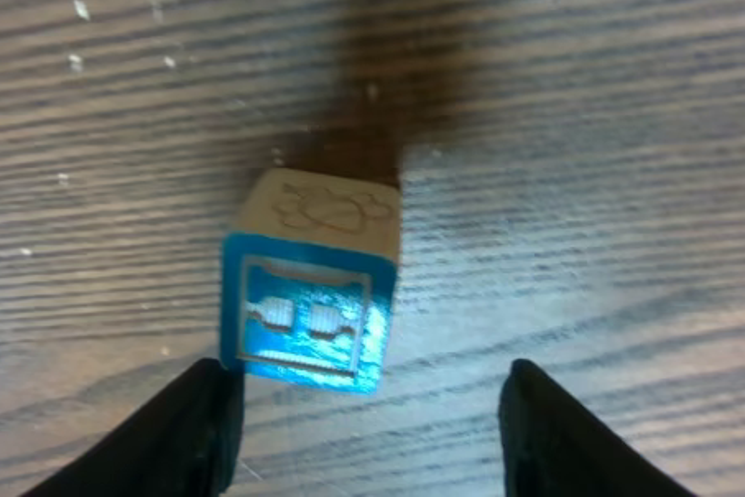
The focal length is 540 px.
Operator: From the tips of the fingers, how far is it to the bright blue printed cube at (310,300)? (in millimetres) A rough figure will do.
Robot: 20 mm
